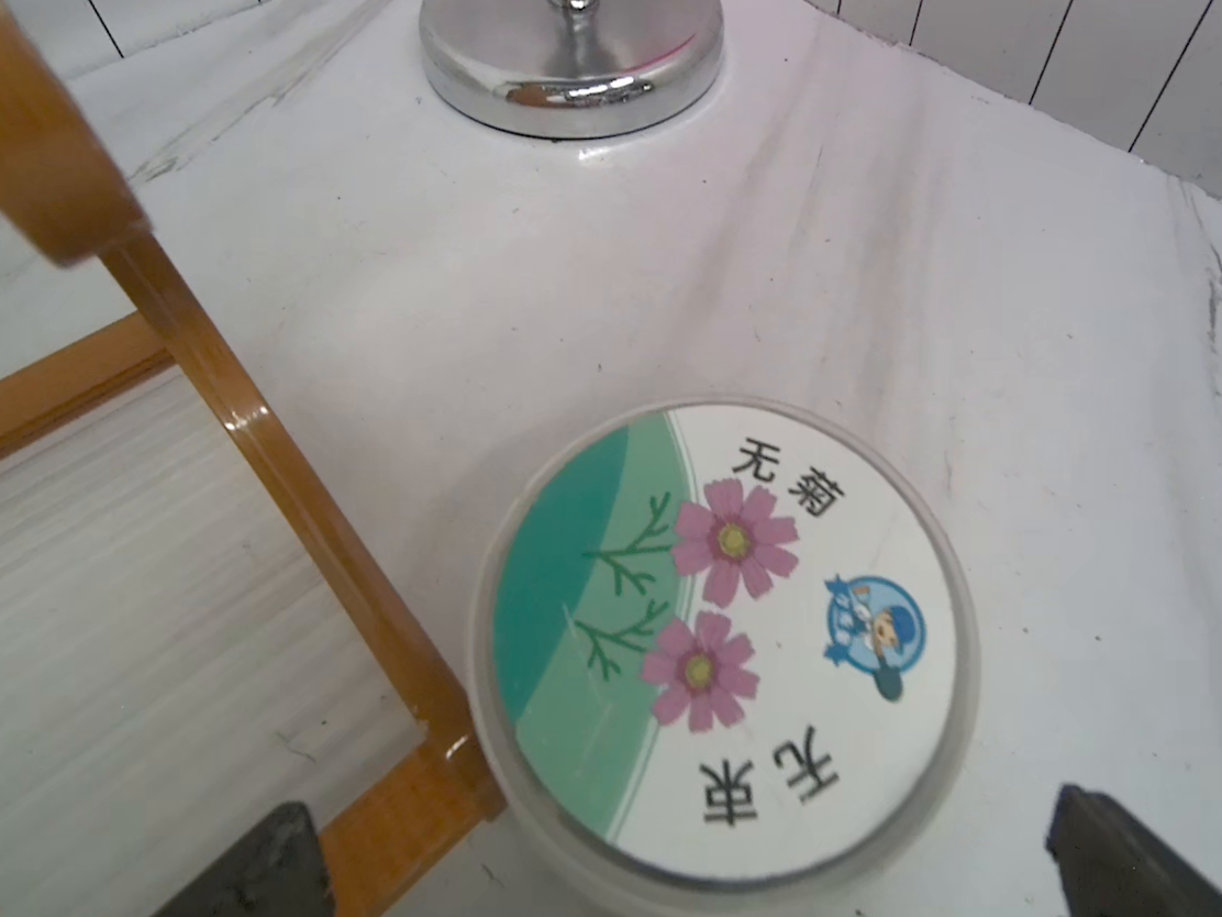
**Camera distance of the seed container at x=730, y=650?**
About 11.2 centimetres

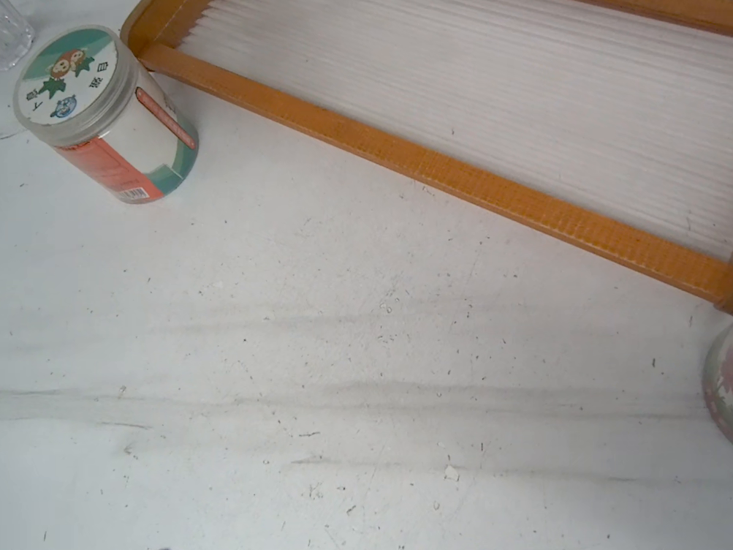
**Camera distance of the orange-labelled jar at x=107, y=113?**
About 32.3 centimetres

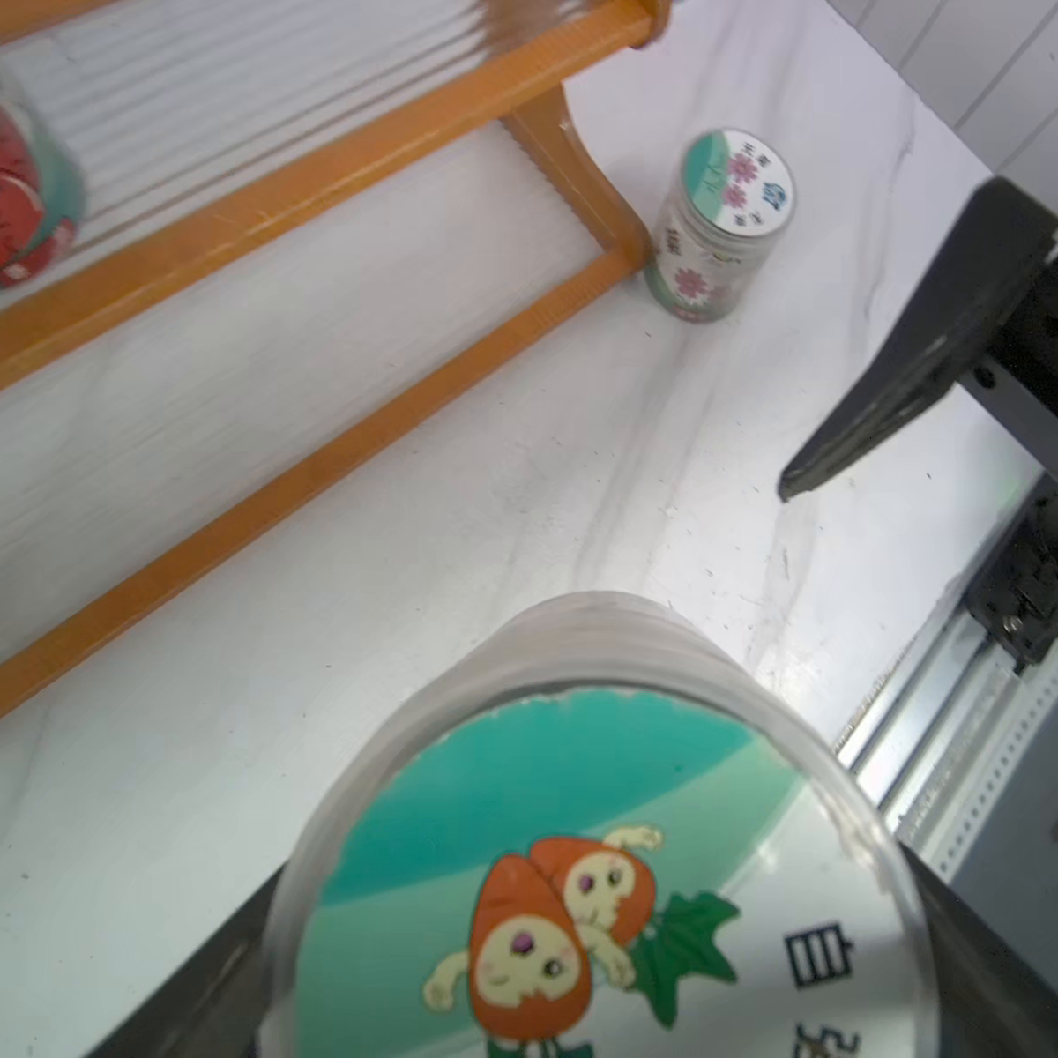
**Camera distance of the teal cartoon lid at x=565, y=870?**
About 6.6 centimetres

